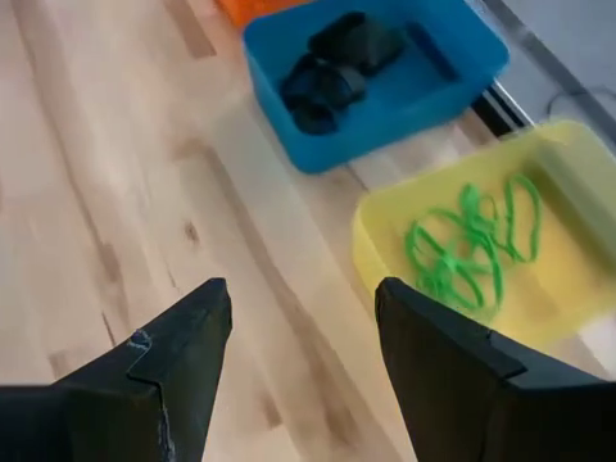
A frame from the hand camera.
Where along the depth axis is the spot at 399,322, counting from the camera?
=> The distance from the camera to the spot at 399,322 is 9.3 cm.
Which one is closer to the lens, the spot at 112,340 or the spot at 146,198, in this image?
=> When the spot at 112,340 and the spot at 146,198 are compared by distance to the camera, the closer is the spot at 112,340.
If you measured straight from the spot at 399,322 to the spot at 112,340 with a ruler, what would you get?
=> The estimated distance from the spot at 112,340 to the spot at 399,322 is 25.7 cm.
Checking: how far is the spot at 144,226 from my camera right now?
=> The spot at 144,226 sits 32.1 cm from the camera.
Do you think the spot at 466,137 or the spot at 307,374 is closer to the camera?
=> Measured from the camera, the closer of the spot at 466,137 and the spot at 307,374 is the spot at 307,374.
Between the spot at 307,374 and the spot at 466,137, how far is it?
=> Going straight from the spot at 466,137 to the spot at 307,374 covers 24.4 cm.
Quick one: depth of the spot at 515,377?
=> The camera is separated from the spot at 515,377 by 6.3 cm.
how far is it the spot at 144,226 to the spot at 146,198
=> The Euclidean distance from the spot at 144,226 to the spot at 146,198 measures 2.5 cm.
